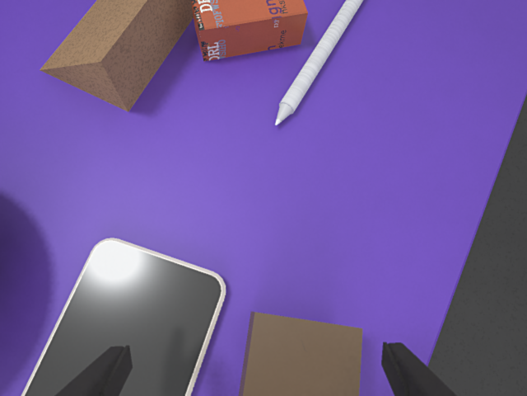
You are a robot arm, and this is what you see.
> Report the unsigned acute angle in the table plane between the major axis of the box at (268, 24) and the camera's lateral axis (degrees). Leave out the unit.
15
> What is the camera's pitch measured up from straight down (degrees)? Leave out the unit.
18
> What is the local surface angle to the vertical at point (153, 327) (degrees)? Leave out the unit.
90
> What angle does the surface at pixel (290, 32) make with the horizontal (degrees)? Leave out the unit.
90
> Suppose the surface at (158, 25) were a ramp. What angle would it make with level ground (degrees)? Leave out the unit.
90
